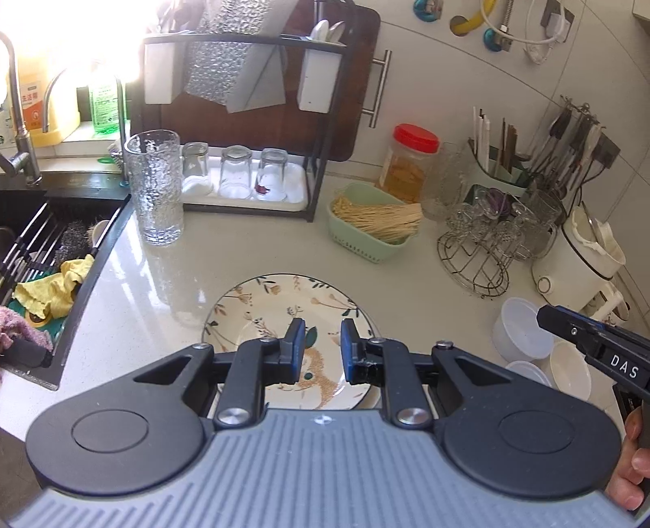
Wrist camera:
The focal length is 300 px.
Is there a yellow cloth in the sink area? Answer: Yes, there is a yellow cloth in the sink area.
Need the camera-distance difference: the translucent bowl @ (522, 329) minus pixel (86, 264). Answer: 7.8 centimetres
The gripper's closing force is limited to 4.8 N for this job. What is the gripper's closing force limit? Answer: 4.8 N
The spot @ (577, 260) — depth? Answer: 44.1 centimetres
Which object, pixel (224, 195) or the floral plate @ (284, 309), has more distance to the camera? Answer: Pixel (224, 195)
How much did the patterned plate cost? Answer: I can't tell the plate's price from the photo.
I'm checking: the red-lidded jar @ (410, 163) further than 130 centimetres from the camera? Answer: No
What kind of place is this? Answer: It is a kitchen, with a counter next to a sink.
